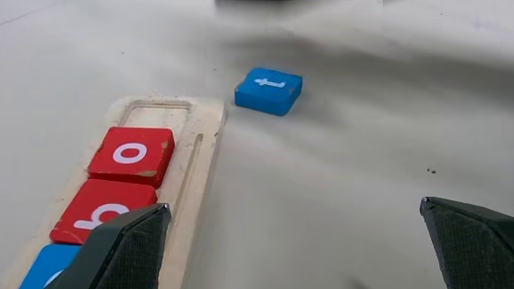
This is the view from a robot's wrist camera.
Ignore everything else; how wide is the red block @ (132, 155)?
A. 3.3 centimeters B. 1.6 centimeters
A
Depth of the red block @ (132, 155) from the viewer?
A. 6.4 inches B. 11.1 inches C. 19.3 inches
A
